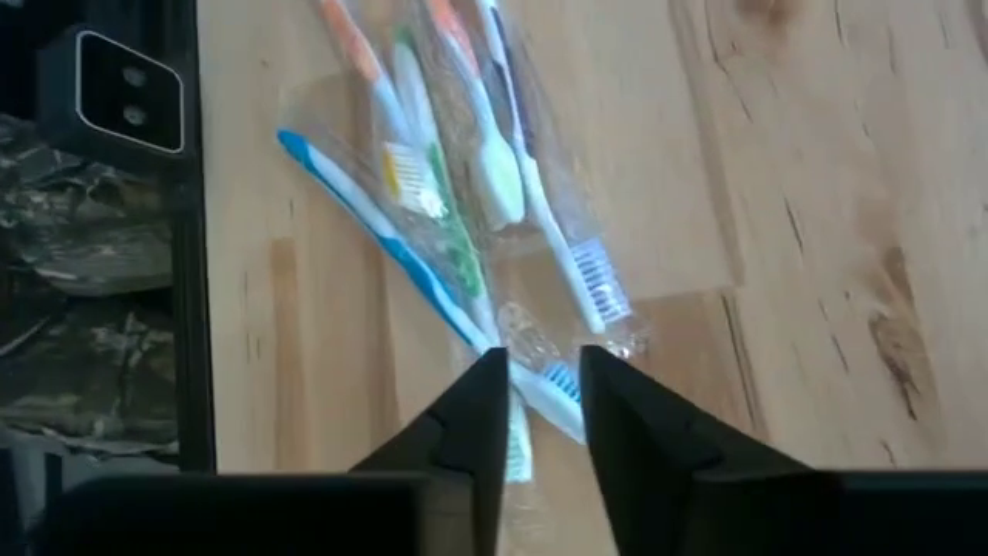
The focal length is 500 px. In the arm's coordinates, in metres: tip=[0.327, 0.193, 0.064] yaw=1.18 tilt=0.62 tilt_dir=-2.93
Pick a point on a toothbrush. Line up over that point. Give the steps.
Toothbrush: pixel (499, 186)
Spot straight below the gripper: (602, 358)
Offset right in the picture ≈ -0.036 m
Offset up in the picture ≈ 0.061 m
Picture right, in the arm's axes = (cos(yaw), sin(yaw)) = (cos(1.18), sin(1.18)) = (0.381, 0.925)
Picture up, in the arm's axes = (-sin(yaw), cos(yaw)) = (-0.925, 0.381)
Move = offset right × picture right + offset up × picture up = -0.036 × (0.381, 0.925) + 0.061 × (-0.925, 0.381) = (-0.070, -0.010) m
Target = tip + move = (0.327, 0.193) + (-0.070, -0.010) = (0.257, 0.183) m
Length of the move = √((-0.070)² + (-0.010)²) = 0.071 m
Lined up before moving (within 0.02 m)? 0.071 ≥ 0.02, so no
